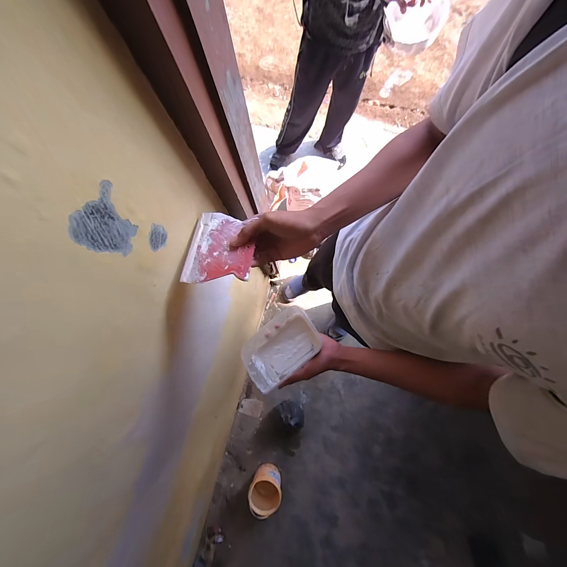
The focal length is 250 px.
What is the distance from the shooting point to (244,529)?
1273 millimetres

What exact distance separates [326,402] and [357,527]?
0.570 m

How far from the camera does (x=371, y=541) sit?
3.929ft

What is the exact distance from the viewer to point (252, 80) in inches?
70.38

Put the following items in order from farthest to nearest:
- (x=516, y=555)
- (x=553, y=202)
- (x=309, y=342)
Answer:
(x=516, y=555), (x=309, y=342), (x=553, y=202)

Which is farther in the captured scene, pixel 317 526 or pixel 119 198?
pixel 317 526

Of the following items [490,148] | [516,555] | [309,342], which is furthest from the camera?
[516,555]

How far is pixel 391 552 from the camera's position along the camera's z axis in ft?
3.894

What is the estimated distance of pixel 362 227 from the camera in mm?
479

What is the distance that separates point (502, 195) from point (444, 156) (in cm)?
8.1

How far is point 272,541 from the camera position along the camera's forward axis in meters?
1.240

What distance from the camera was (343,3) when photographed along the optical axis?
2.670 ft

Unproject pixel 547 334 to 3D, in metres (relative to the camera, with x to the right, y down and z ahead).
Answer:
(0.193, 0.038, 0.183)

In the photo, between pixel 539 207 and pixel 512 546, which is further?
pixel 512 546

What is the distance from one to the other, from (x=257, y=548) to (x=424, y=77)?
119.13 inches

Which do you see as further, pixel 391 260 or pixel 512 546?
pixel 512 546

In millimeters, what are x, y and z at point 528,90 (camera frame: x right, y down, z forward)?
(175, -138, 178)

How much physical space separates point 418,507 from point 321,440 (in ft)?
1.853

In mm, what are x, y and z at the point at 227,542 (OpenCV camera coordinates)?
(-282, 1311, 1270)

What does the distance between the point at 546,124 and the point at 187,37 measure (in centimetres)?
28.7

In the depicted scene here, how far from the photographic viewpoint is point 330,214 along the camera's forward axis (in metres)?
0.373

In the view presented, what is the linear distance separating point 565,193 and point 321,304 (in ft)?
4.217

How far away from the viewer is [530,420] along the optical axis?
26.7 cm
